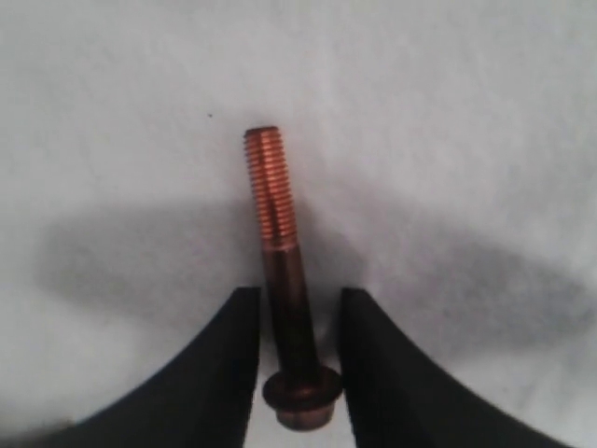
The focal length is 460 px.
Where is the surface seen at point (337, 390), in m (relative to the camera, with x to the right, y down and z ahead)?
(0.009, 0.044, 0.110)

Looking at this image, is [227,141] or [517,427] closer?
[517,427]

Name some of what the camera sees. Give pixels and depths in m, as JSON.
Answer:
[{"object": "copper-coloured threaded metal bolt", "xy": [271, 187], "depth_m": 0.108}]

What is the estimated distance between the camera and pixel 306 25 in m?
0.113

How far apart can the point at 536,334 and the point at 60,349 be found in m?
0.136

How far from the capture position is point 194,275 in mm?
130

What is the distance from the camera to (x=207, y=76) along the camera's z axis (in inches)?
4.65

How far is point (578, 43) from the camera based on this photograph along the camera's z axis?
106 millimetres

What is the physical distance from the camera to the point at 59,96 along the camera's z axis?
124mm

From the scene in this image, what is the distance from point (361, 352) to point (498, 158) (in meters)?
0.058

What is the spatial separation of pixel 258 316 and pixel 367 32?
0.073 meters

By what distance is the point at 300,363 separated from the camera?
0.112m

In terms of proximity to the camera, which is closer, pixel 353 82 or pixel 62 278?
pixel 353 82

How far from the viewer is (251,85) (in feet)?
0.384

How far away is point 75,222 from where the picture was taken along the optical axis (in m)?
0.131

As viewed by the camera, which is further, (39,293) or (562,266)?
(39,293)

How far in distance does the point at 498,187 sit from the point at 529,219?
11 millimetres

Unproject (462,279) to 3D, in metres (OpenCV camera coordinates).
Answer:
(0.042, 0.020, 0.120)
